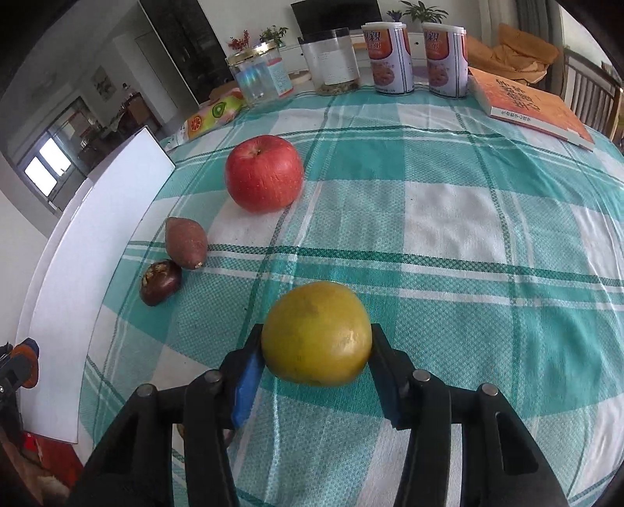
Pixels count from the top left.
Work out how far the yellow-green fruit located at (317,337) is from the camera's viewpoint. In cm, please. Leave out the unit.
9.2
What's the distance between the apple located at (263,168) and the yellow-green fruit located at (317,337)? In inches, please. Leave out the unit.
5.0
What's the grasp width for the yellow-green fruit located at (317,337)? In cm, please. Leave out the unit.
4.8
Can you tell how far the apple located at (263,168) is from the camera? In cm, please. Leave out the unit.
16.2
